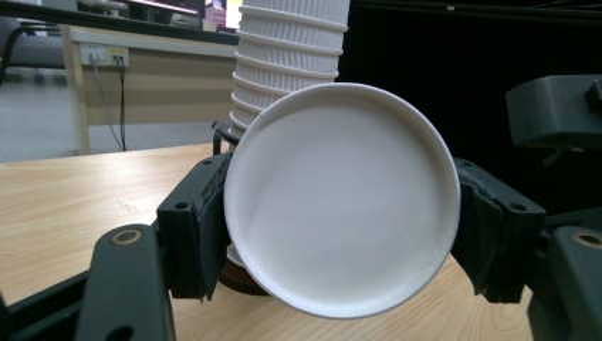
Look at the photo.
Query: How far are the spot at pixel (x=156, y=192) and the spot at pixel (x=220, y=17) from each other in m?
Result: 1.804
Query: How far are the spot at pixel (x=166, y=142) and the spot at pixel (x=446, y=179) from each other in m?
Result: 2.251
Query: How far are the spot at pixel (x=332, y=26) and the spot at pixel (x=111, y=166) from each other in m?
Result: 0.360
